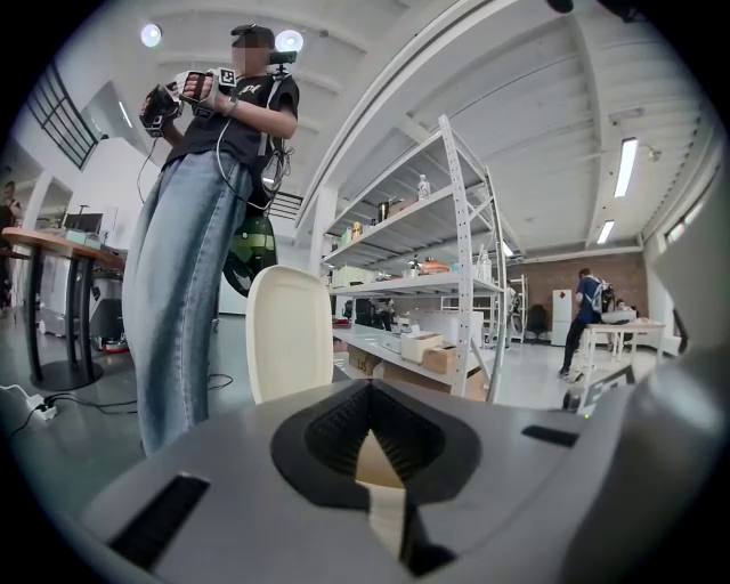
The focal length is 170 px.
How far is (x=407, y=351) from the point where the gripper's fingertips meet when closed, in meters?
0.74

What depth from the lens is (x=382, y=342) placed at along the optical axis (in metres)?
1.05

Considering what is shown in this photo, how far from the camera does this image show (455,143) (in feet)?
2.49

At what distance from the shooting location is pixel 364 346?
44.67 inches

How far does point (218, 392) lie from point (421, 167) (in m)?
1.90

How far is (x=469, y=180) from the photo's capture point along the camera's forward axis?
1028 mm

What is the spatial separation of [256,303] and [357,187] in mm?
2974

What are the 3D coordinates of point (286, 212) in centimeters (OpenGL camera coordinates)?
(-206.8, 208.3, -399.1)

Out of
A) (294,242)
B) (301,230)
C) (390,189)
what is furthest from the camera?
(294,242)

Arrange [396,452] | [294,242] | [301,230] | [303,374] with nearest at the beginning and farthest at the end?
[396,452], [303,374], [301,230], [294,242]

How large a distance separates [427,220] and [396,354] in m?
0.83

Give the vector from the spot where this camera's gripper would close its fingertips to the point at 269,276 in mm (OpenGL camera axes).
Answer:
(-138, 75, -102)

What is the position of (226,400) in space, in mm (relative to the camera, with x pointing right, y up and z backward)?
(-741, -572, -669)

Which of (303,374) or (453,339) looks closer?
(303,374)

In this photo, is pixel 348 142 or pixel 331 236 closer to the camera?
pixel 348 142

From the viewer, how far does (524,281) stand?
3.69 metres

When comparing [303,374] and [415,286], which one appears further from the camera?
[415,286]

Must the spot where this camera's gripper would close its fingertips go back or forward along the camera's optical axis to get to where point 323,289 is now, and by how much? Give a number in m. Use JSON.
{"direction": "forward", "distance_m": 0.218}

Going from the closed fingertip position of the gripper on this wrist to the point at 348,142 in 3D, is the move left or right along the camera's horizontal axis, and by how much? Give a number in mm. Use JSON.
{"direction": "left", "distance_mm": 216}

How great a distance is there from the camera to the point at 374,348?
3.418ft

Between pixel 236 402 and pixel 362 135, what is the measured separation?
7.816 feet

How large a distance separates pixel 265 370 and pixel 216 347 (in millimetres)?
1974

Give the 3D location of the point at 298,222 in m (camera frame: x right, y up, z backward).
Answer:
(-1.604, 1.644, -3.716)

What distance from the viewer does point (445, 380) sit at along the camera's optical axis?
62.9 centimetres

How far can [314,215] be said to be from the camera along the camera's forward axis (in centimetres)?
307.4

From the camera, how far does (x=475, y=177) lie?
97.9cm

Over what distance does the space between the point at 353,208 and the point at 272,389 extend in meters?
1.67
